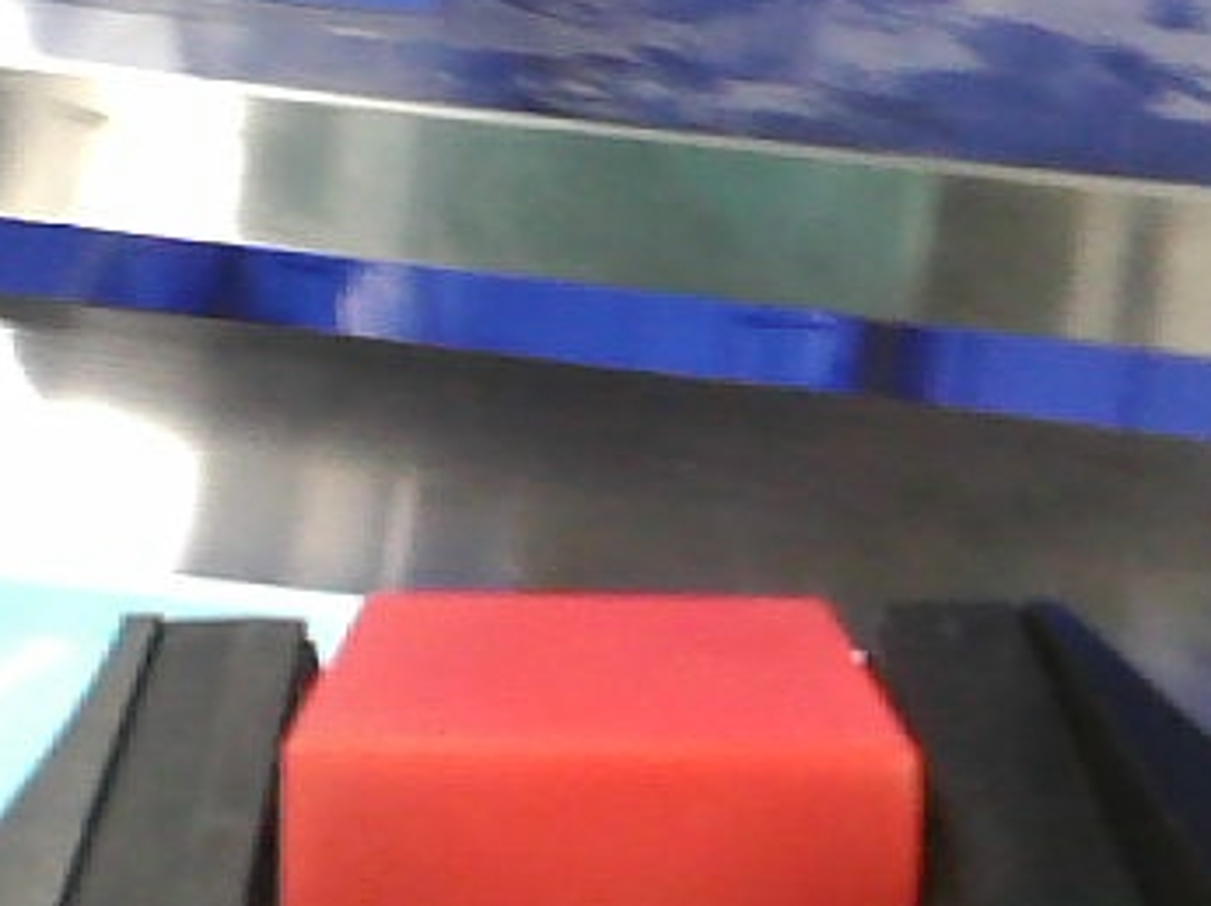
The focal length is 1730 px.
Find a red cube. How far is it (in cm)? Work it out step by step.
Location: (603, 830)
Edges: (285, 874), (918, 874)
Size in the image = 918 − 285 = 633 px
Actual size ≈ 3.3 cm
Depth = focal length × actual size / size in the image = 1730 × 3.3 / 633 = 9.0 cm
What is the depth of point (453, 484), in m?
0.532
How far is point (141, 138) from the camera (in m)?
0.529
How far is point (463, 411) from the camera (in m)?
0.557
